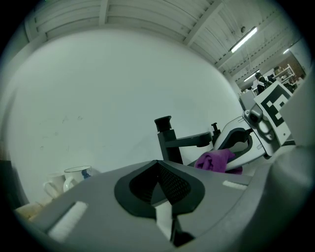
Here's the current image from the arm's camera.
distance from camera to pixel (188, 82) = 46.5 centimeters
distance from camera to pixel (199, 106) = 42.3 centimeters
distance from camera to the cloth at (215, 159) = 10.1 centimeters
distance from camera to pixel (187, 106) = 37.7 centimeters
